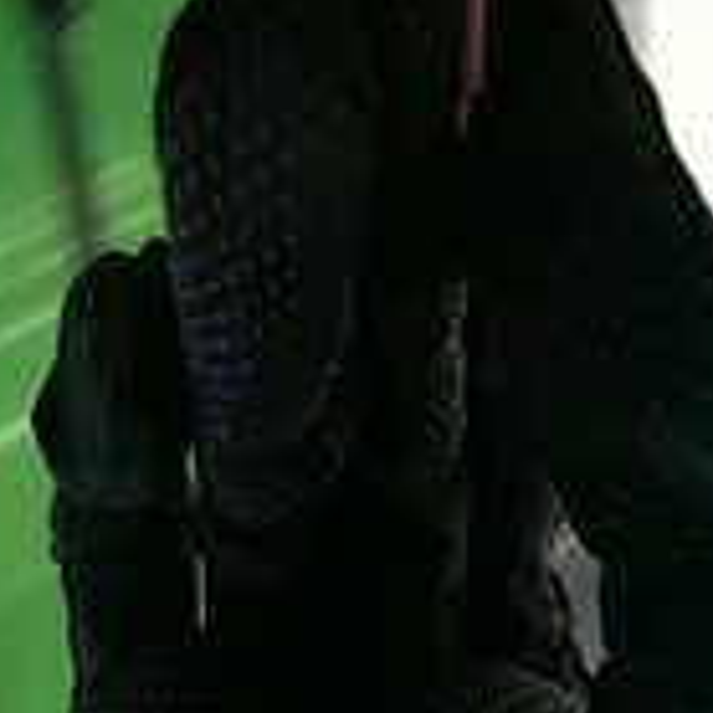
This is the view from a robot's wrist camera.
### How far away from the viewer does point 17,202 sit? Round it.
From the viewpoint of this photo, point 17,202 is 101 cm away.

### Where along the depth axis is point 33,305, counting from the camera? Round it.
From where the picture was taken, point 33,305 is about 105 cm away.

### the camera and point 130,48 less than 60 cm apart? True or false?
False

